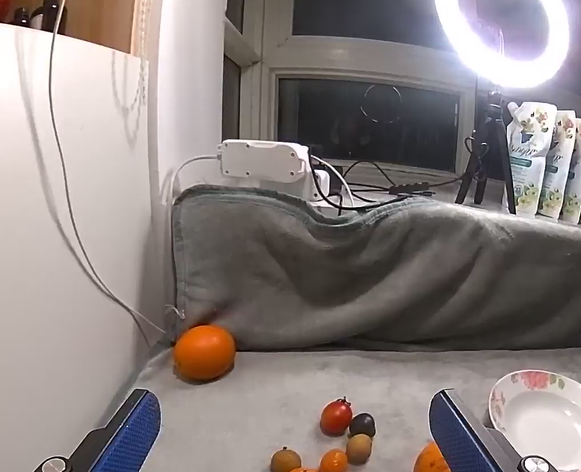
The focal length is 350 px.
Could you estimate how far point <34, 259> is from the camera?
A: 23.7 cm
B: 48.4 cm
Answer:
A
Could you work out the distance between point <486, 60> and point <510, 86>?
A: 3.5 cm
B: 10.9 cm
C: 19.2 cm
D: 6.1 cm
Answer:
D
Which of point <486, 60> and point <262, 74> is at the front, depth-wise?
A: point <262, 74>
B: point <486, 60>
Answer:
B
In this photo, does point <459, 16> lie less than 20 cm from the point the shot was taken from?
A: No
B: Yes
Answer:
A
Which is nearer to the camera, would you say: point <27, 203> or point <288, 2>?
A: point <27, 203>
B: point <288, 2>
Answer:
A
